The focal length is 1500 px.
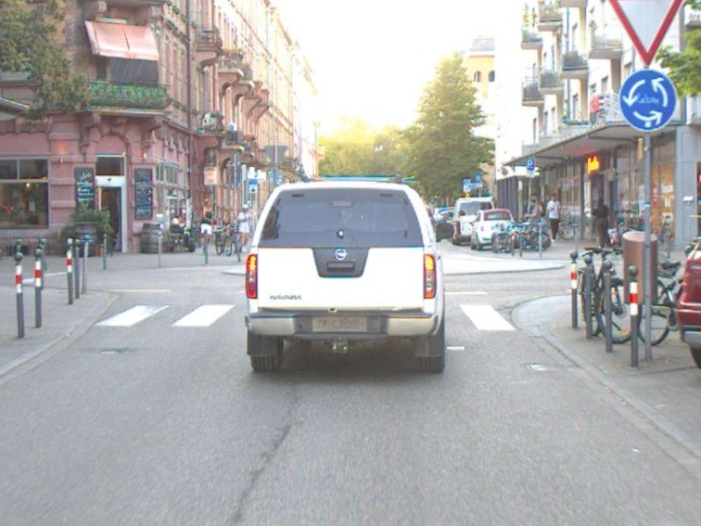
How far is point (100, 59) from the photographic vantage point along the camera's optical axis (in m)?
50.0

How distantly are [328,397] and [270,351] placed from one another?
1.69m

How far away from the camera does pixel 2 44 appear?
41.9 meters

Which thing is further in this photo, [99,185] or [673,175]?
[99,185]

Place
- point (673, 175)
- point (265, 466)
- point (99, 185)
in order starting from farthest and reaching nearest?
point (99, 185) → point (673, 175) → point (265, 466)

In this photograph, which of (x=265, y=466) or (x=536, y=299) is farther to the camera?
(x=536, y=299)

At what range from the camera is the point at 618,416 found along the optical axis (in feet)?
36.4

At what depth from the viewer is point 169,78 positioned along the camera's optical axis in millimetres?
55763

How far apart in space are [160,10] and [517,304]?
96.1ft

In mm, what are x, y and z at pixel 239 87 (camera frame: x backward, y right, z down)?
(-79813, -5904, -8904)

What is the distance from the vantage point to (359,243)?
13305 millimetres

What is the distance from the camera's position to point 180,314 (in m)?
21.1

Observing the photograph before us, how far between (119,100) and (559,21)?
2439 centimetres

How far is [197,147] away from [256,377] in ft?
163

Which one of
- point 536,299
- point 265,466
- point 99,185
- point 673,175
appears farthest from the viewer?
point 99,185

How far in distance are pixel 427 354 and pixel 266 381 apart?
1.53 m

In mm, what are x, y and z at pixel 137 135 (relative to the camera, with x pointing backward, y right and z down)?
(-50227, -7074, -4040)

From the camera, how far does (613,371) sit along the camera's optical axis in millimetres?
13981

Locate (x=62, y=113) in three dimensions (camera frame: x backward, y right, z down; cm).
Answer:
(-4859, -925, -459)

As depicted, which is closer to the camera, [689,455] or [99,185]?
[689,455]

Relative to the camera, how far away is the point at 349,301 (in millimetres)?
13299

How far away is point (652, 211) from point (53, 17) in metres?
20.9

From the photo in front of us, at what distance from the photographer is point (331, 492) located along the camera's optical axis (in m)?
8.22
